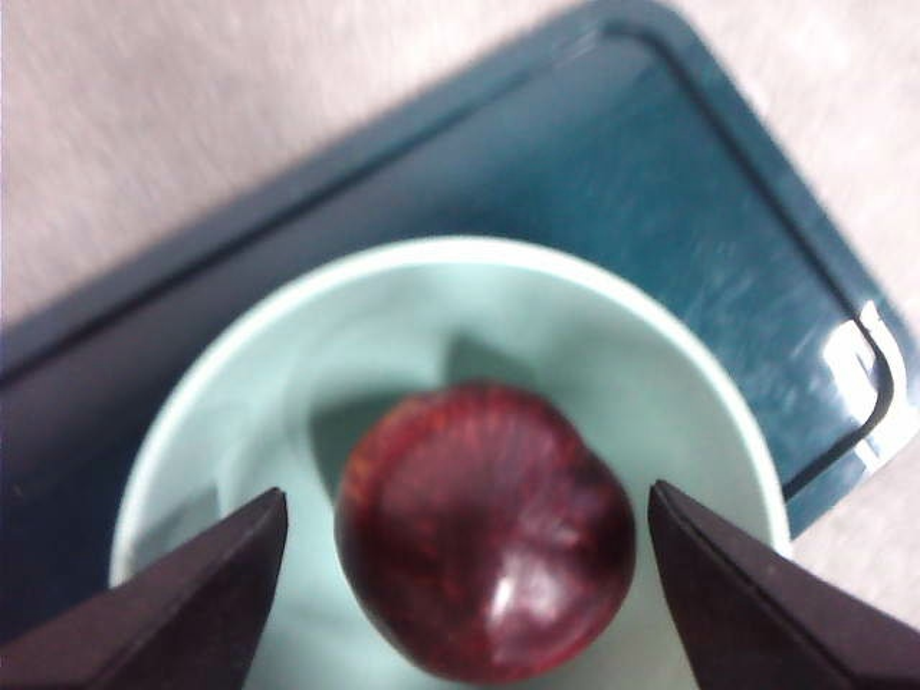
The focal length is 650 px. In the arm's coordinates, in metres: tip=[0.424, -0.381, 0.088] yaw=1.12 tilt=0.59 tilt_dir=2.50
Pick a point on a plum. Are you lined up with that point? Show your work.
Plum: at (488, 549)
Going straight down, the gripper lands at: (476, 502)
Offset right in the image ≈ 0.000 m
Offset up in the image ≈ -0.008 m
Image right, in the arm's axes = (cos(yaw), sin(yaw)) = (cos(1.12), sin(1.12)) = (0.436, 0.900)
Image up, in the arm's axes = (-sin(yaw), cos(yaw)) = (-0.900, 0.436)
Move = offset right × image right + offset up × image up = 0.000 × (0.436, 0.900) + (-0.008) × (-0.900, 0.436) = (0.007, -0.003) m
Target = tip + move = (0.424, -0.381) + (0.007, -0.003) = (0.431, -0.384) m
Distance to move = √(0.007² + (-0.003)²) = 0.008 m
Lined up (within 0.02 m)? 0.008 < 0.02, so yes
